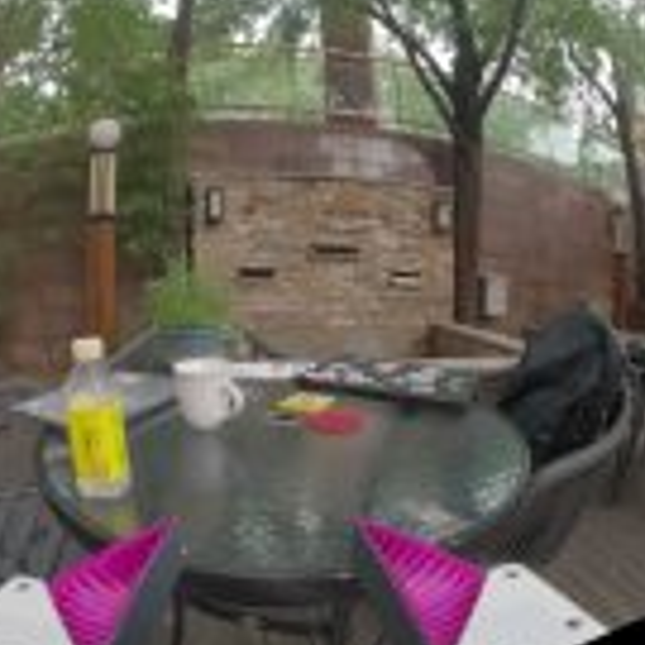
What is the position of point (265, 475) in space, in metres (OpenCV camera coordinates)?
(-0.068, 0.188, 0.488)

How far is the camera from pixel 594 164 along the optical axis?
4.587 meters

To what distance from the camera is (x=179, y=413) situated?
69.2cm

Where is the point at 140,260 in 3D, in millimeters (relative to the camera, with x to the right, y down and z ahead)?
(-1454, -531, 3144)

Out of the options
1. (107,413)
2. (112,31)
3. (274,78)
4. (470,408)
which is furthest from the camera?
(274,78)

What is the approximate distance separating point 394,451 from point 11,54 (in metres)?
4.139

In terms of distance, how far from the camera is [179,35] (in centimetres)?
299.2

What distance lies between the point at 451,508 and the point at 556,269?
507.9 centimetres

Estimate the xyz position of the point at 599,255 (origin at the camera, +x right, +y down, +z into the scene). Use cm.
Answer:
(388.7, -101.3, 477.1)

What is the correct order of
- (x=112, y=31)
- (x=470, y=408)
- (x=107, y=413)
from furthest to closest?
(x=112, y=31) → (x=470, y=408) → (x=107, y=413)

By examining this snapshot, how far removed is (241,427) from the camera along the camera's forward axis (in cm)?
64.6

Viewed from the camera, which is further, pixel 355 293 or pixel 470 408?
pixel 355 293

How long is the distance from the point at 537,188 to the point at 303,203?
114.22 inches

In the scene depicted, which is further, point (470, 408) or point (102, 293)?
point (102, 293)

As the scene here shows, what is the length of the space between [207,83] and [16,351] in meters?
2.954

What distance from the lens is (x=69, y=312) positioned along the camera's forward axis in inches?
117.40

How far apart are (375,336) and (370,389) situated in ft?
10.753

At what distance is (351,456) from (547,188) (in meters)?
5.080

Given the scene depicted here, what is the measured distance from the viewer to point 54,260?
2.876 m

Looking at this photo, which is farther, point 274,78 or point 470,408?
point 274,78

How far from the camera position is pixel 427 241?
407.1 centimetres

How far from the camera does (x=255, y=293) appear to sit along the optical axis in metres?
3.717

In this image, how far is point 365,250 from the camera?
3921 millimetres
